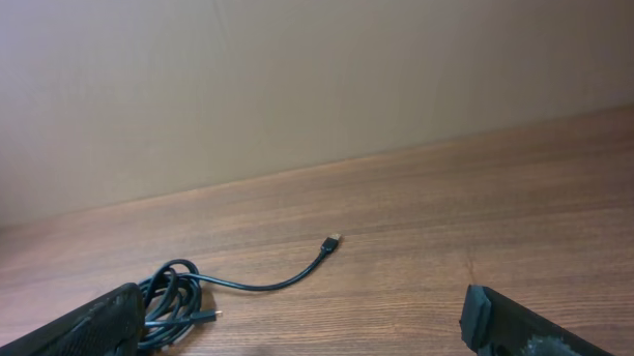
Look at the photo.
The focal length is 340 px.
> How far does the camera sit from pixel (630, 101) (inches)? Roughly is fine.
approximately 21in
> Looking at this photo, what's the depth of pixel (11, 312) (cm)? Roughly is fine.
approximately 47cm
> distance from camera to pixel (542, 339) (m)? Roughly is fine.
approximately 0.07m
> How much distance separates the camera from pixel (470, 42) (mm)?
approximately 524mm
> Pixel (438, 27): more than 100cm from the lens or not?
nope
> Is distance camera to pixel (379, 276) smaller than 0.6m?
yep
